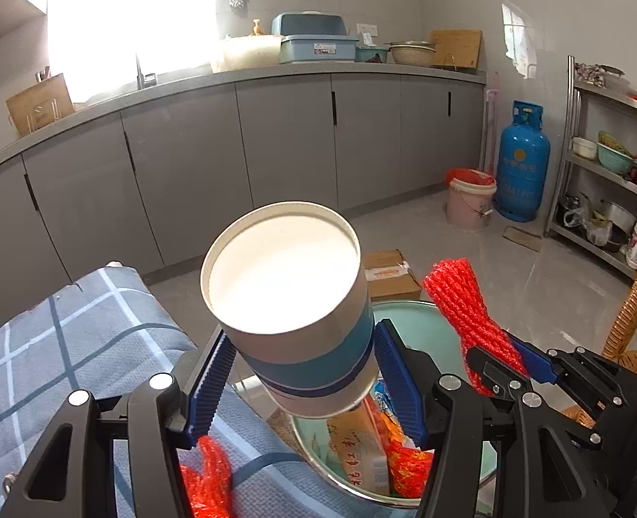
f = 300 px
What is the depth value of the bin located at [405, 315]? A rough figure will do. ~316 millimeters.
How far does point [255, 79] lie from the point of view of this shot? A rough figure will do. ~924 millimeters.
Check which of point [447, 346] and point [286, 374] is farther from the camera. Point [447, 346].
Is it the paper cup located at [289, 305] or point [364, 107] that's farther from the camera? Point [364, 107].
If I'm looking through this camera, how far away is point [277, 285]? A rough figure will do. ~83 millimeters.
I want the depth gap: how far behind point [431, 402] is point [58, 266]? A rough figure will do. ~770 millimeters.
